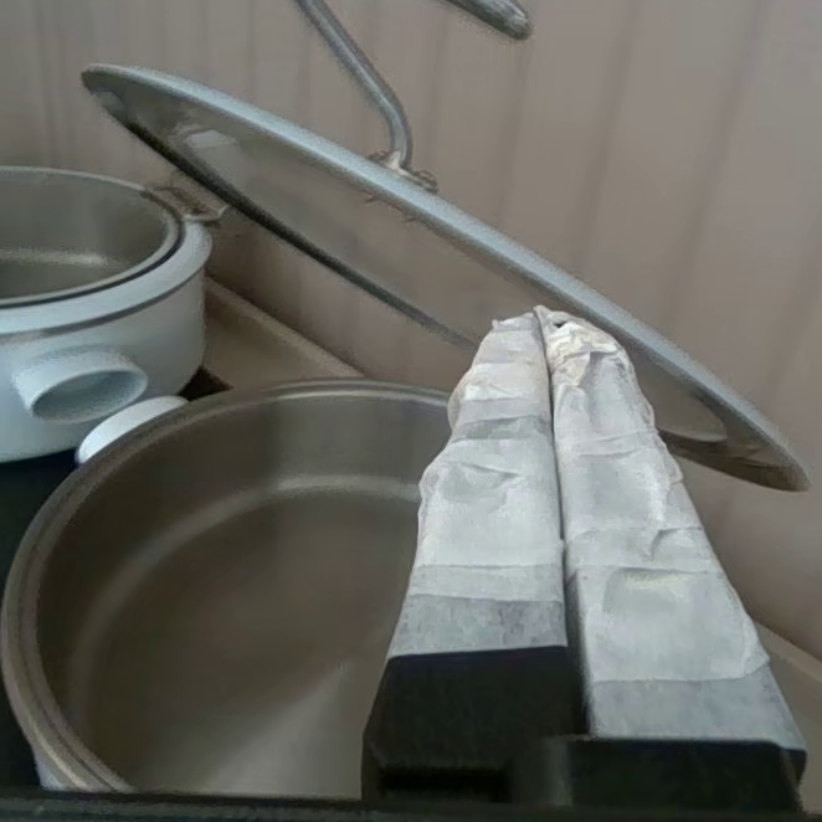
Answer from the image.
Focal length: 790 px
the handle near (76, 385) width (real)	0.049 m
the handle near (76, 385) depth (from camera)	0.549 m
